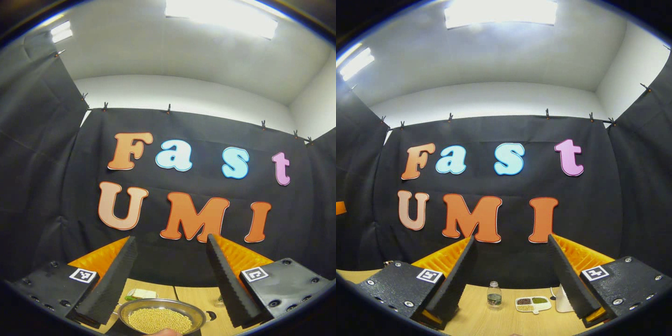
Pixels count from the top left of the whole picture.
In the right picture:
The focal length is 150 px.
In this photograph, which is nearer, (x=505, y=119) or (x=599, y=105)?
(x=505, y=119)

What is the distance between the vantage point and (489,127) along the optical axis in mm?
1055

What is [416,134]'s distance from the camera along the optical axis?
3.534 feet

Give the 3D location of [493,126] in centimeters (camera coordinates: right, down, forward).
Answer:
(-7.3, -33.3, 105.3)

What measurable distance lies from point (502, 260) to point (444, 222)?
40.6 cm

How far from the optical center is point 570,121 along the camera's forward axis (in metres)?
1.023

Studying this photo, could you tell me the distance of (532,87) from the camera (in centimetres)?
181.9

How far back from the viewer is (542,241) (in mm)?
696

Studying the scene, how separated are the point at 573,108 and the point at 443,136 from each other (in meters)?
1.532

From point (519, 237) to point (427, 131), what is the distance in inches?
43.30

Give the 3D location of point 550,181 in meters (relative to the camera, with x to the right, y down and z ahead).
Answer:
(0.260, 0.080, 0.828)

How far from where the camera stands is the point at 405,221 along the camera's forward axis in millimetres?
760

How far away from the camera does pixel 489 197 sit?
2.683 ft

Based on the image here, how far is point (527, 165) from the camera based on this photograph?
2.900ft

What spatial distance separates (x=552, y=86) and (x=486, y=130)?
1528mm

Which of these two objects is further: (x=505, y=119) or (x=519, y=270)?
(x=505, y=119)

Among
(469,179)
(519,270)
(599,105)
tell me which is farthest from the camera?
(599,105)
